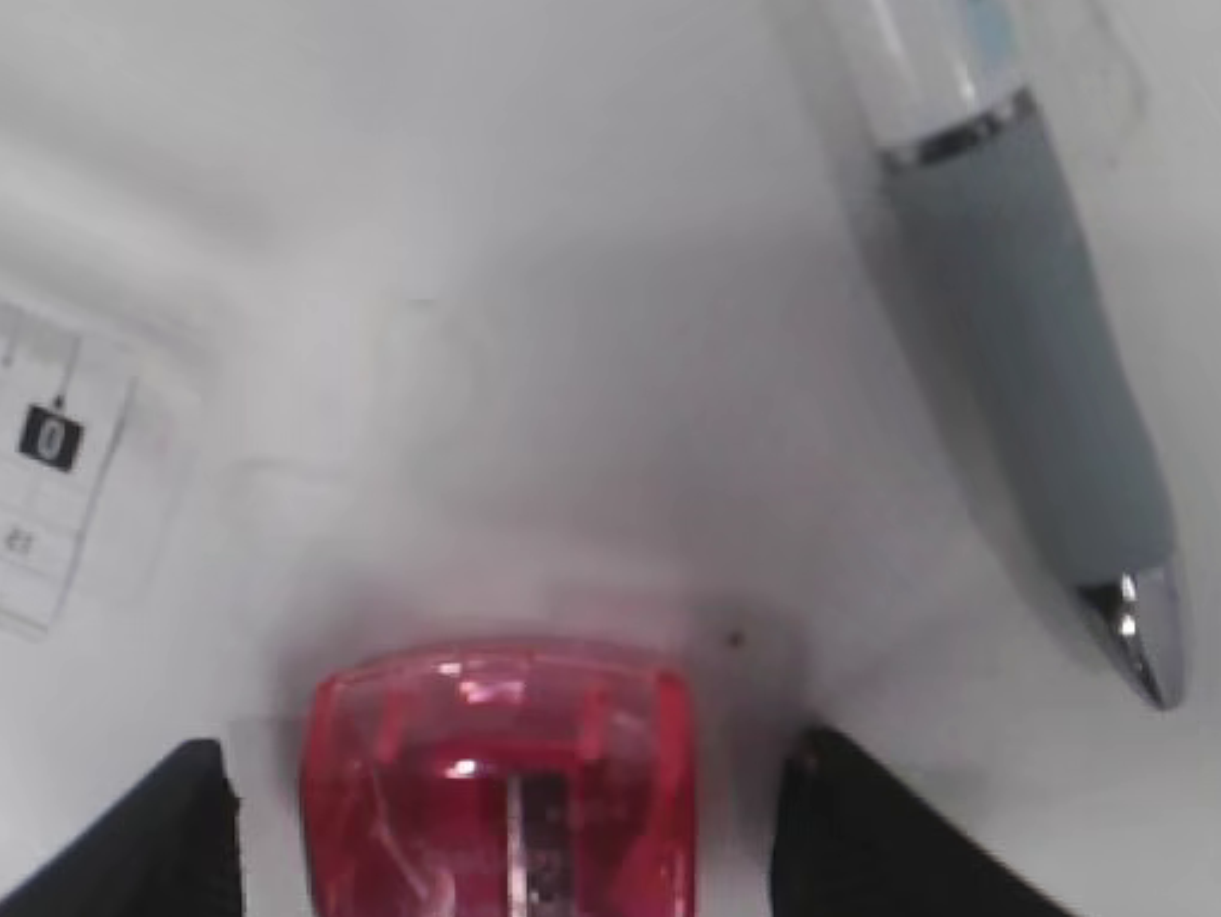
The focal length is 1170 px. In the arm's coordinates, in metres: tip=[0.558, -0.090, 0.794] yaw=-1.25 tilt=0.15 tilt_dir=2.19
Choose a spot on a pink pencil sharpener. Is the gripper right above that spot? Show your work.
Pink pencil sharpener: pixel (501, 851)
Going straight down, the gripper lands at: (500, 770)
Offset right in the picture ≈ 0.001 m
Offset up in the picture ≈ 0.001 m
Picture right, in the arm's axes = (cos(yaw), sin(yaw)) = (cos(-1.25), sin(-1.25)) = (0.315, -0.949)
Picture up, in the arm's axes = (-sin(yaw), cos(yaw)) = (0.949, 0.315)
Move = offset right * picture right + offset up * picture up = 0.001 * (0.315, -0.949) + 0.001 * (0.949, 0.315) = (0.001, -0.001) m
Goal = tip + move = (0.558, -0.090) + (0.001, -0.001) = (0.559, -0.091) m
Length of the move = sqrt(0.001^2 + (-0.001)^2) = 0.001 m
Lined up (within 0.02 m)? 0.001 < 0.02, so yes
